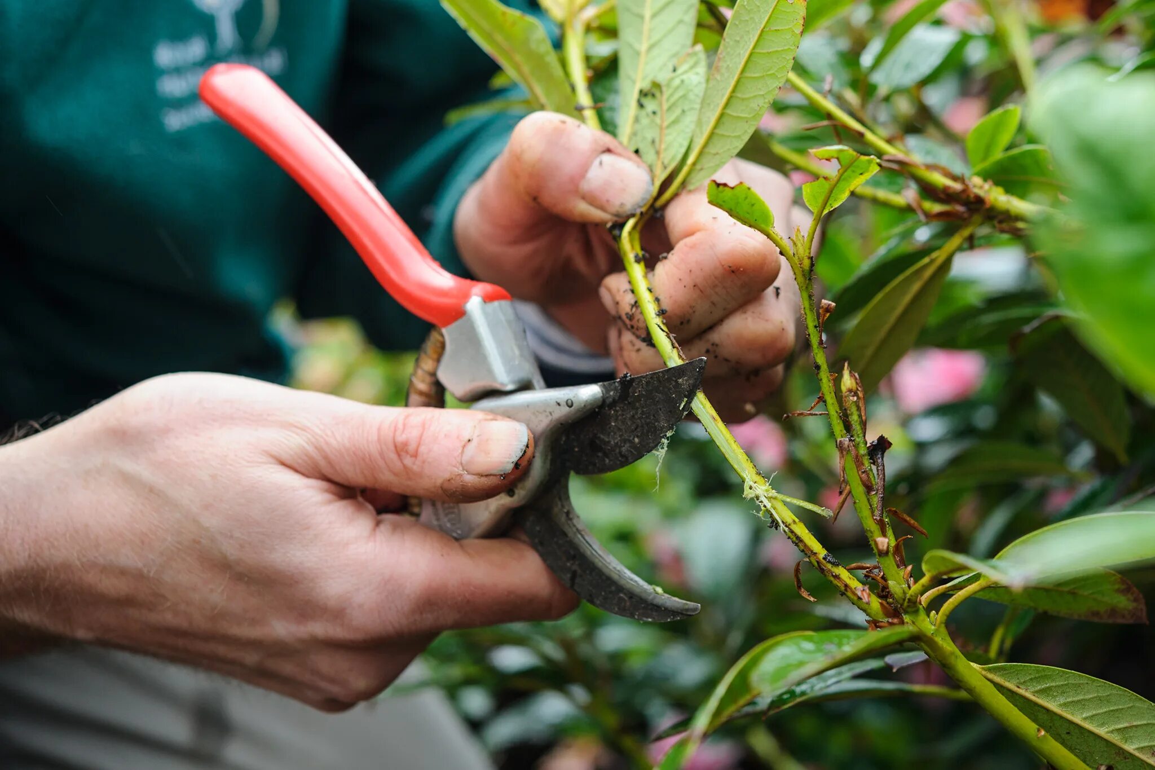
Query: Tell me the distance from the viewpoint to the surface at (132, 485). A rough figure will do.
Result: 35 cm
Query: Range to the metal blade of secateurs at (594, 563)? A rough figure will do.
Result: 33 cm
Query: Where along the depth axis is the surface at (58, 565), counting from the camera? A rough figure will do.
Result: 36 cm
